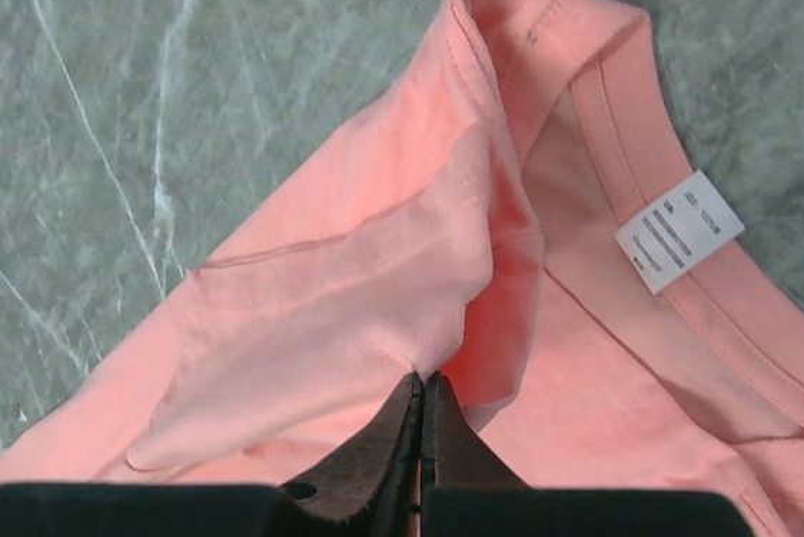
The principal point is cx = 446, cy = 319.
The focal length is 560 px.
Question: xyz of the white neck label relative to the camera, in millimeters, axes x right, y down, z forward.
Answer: (80, -32, 183)

